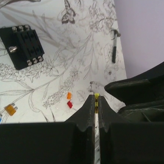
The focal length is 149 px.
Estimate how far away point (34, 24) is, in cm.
34.6
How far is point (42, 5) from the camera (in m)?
0.371
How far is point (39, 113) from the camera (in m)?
0.336
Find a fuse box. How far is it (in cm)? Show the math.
Pixel: (20, 46)
Endpoints: (14, 26), (30, 65)
Apparent span = sqrt((30 - 14)^2 + (65 - 26)^2) = 42 px
True span: about 8.4 cm
Distance = focal length * true span / apparent span = 149 * 8.4 / 42 = 29.8 cm
